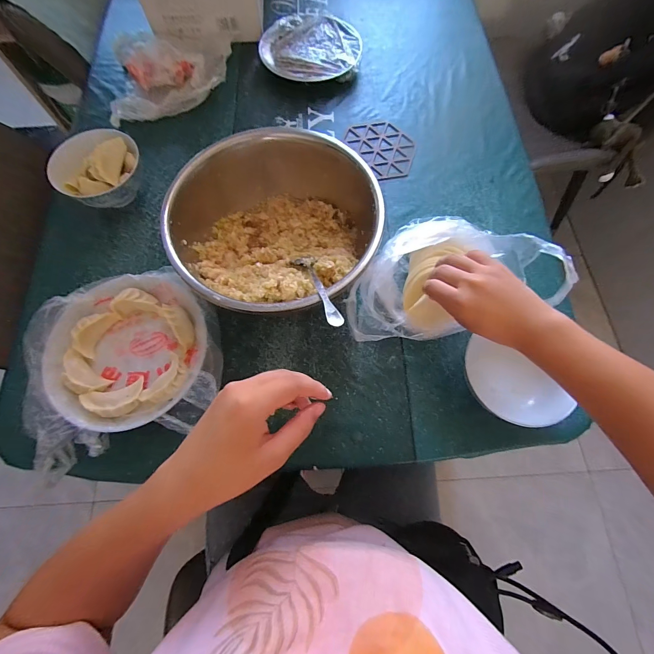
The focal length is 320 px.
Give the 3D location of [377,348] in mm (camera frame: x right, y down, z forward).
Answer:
(68, 29, 433)

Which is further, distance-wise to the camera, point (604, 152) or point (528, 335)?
point (604, 152)

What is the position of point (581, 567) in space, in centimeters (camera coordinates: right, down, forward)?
(75.5, 71.3, 95.8)

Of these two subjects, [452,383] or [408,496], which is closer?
[452,383]

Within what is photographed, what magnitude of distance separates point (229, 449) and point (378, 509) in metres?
0.469

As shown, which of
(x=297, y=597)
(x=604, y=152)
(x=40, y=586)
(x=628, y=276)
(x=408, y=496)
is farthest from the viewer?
(x=628, y=276)

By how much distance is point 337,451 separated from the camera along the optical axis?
15.28 inches

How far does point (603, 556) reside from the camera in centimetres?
93.7

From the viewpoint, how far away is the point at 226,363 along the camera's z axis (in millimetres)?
419

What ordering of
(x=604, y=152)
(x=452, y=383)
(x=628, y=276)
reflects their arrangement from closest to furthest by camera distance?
(x=452, y=383)
(x=604, y=152)
(x=628, y=276)

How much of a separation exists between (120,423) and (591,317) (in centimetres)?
163.4

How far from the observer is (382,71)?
0.619m

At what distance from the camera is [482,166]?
534mm

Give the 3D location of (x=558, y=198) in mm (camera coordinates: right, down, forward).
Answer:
(822, -454, 1145)

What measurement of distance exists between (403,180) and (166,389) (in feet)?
1.535

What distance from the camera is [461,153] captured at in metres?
0.539

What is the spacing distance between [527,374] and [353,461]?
243mm

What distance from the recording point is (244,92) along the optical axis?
23.70 inches

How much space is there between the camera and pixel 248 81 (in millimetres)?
606

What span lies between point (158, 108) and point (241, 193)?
10.51 inches

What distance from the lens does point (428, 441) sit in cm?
39.2

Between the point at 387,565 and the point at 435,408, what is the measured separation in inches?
7.61

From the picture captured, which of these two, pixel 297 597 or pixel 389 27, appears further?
pixel 389 27
